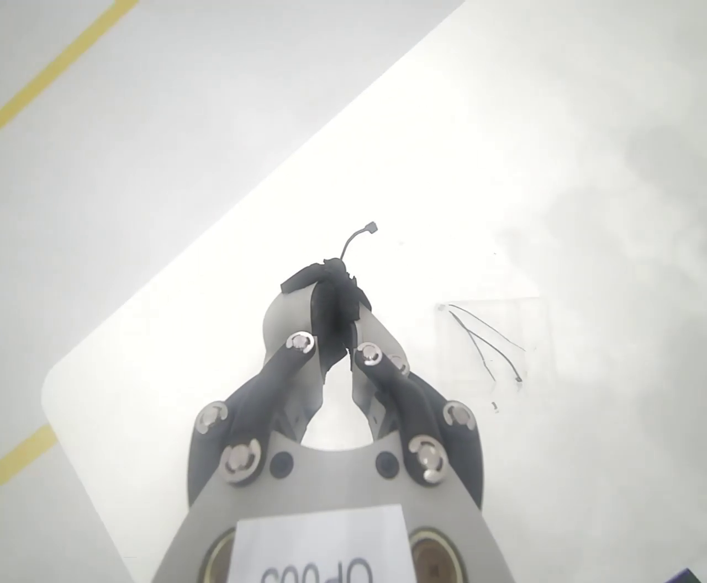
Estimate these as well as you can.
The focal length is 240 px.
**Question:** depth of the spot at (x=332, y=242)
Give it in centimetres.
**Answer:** ~31.5 cm.

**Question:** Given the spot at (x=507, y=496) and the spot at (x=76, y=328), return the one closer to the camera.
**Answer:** The spot at (x=507, y=496).

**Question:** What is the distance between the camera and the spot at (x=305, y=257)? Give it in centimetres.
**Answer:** ~31.9 cm.

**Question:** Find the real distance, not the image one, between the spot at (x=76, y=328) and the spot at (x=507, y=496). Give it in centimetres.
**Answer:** ~68.6 cm.

